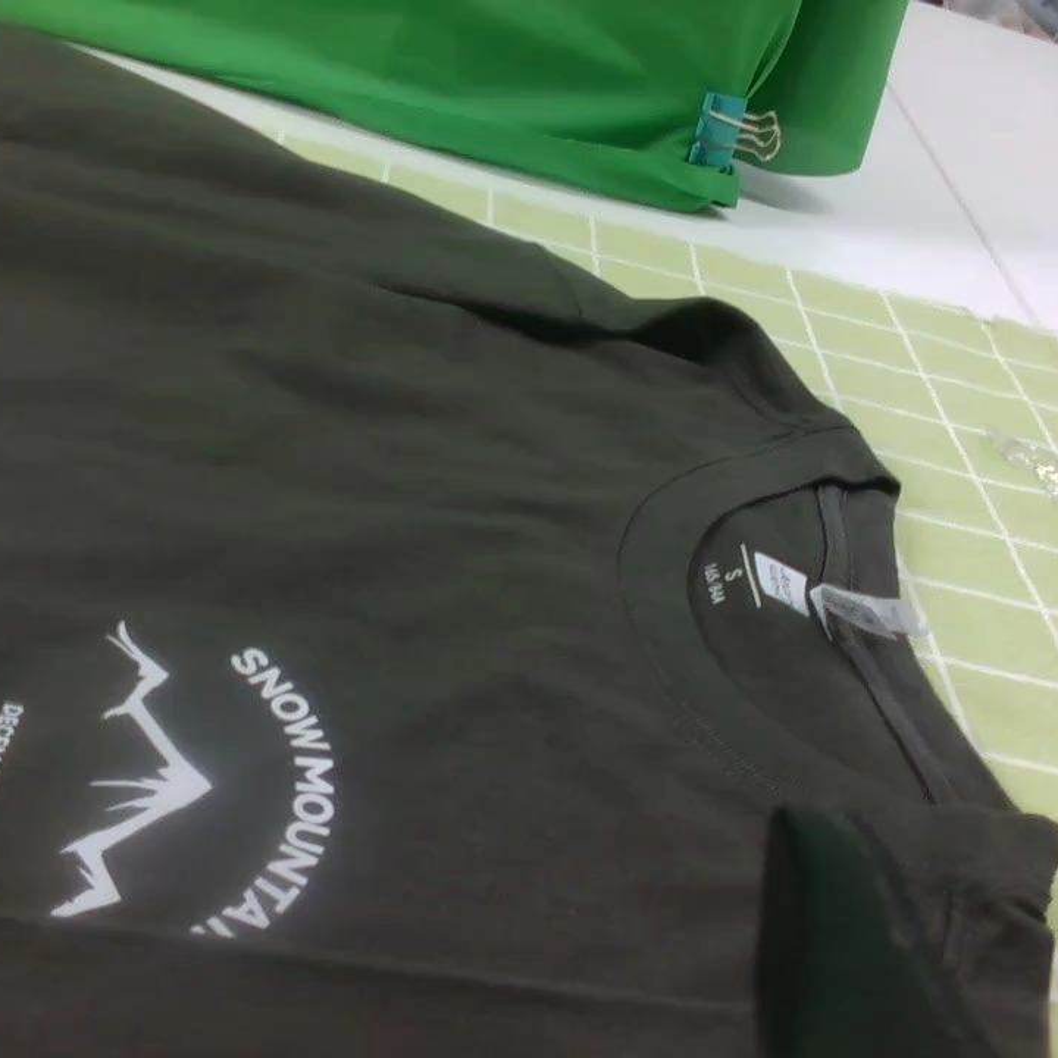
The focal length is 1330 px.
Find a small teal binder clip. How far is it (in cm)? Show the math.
Location: (731, 130)
Opposite edges: (728, 171), (746, 101)
Apparent span = √((746 - 728)² + (171 - 101)²) = 72 px
True span ≈ 3.0 cm
Distance = focal length × true span / apparent span = 1330 × 3.0 / 72 = 55.4 cm
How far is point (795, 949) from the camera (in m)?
0.087
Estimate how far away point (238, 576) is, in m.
0.327
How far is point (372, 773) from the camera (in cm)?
29.1
